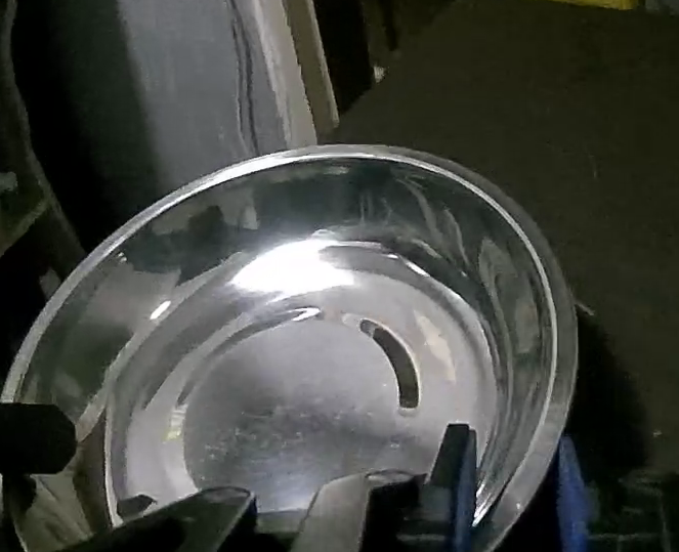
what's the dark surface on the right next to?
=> the shiny metal bowl
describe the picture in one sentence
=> A shiny, empty-looking metal bowl sits on a dark surface, with dark gripper parts and some blue pieces along the bottom edge of the view.
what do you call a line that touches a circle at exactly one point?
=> It's called a tangent.
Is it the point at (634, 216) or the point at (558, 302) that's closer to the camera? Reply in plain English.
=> Of the point at (558, 302) and the point at (634, 216), the one nearer the lens is the point at (558, 302).
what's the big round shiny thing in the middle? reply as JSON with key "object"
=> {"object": "metal bowl"}
